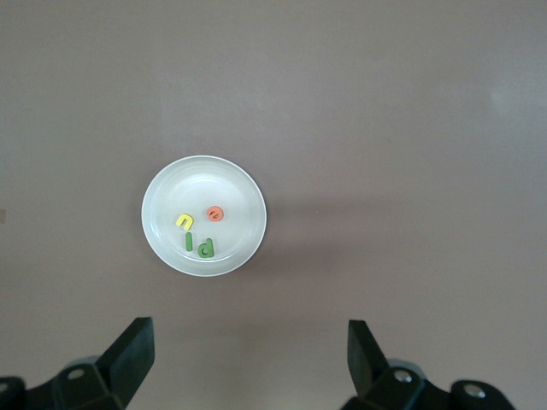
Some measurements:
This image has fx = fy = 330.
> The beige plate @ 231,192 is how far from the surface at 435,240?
36.8 cm
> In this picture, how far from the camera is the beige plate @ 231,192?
54.8 cm
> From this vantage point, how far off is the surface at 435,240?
58.3 cm
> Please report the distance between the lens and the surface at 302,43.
51.7 cm
